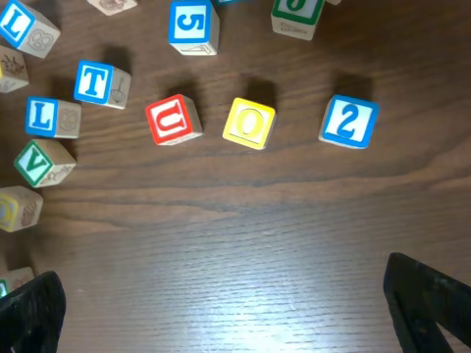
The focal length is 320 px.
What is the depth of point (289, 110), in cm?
24.3
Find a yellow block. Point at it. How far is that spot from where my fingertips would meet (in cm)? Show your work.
Where the fingertips would meet: at (212, 291), depth ~ 9.5 cm
Yellow block: at (250, 118), depth ~ 22.0 cm
Forward = object depth - fingertip depth = 22.0 - 9.5 = 12.5 cm
Right of the fingertips ~ 2.6 cm
Down from the fingertips ~ -7.4 cm
Distance = sqrt(forward**2 + right**2 + down**2) = sqrt(12.5**2 + 2.6**2 + (-7.4)**2) = 14.8 cm
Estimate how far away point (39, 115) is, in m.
0.257
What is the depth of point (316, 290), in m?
0.248
